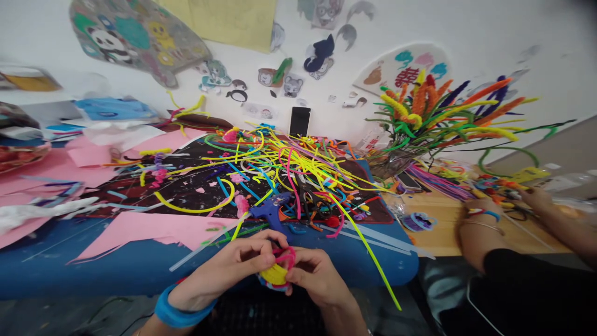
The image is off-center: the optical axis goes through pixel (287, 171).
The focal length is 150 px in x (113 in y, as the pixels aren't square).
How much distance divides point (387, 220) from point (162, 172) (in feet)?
1.81

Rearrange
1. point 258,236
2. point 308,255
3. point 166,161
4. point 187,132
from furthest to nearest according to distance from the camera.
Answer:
point 187,132
point 166,161
point 258,236
point 308,255

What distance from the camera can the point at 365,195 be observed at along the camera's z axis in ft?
1.38

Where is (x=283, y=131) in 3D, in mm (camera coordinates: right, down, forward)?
(-14, -211, 585)

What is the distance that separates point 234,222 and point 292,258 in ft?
0.47

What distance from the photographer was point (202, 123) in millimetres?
567

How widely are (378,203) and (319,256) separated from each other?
0.29 m

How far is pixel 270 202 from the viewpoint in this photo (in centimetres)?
30.8

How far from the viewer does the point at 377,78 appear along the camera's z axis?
48.4cm

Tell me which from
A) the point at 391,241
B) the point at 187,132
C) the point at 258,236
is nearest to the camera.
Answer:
the point at 258,236

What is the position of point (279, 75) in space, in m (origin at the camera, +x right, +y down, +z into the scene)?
(-0.023, -0.386, 0.447)

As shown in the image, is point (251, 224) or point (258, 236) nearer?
point (258, 236)

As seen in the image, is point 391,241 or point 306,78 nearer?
point 391,241

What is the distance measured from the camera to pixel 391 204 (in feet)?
1.56

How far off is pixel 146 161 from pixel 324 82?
0.60 metres

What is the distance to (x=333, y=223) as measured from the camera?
1.011ft

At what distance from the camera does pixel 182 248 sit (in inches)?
9.40

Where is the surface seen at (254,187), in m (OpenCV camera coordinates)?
(-0.081, 0.053, 0.364)

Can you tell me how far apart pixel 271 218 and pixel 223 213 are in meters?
0.10

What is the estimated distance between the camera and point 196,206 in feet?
0.98

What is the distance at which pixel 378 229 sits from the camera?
1.120ft

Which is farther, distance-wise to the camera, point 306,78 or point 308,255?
point 306,78

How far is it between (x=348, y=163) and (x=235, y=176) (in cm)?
37.3
